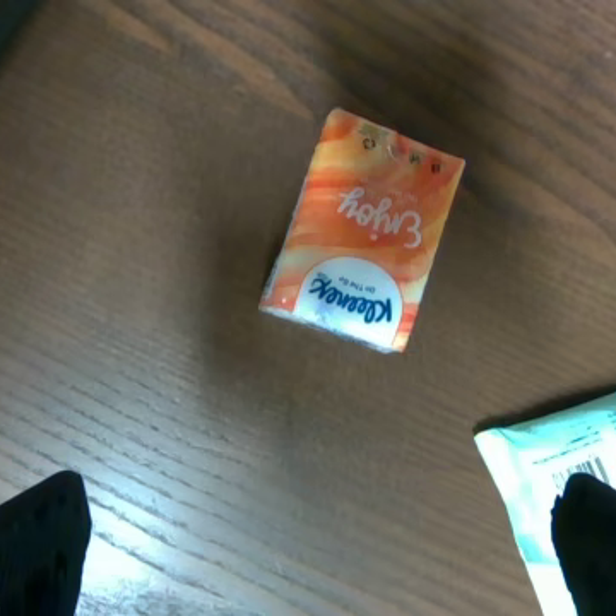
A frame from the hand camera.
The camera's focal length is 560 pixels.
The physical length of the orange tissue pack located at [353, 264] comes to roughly 7.4 cm.
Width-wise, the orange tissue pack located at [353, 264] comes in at 5.1 cm.
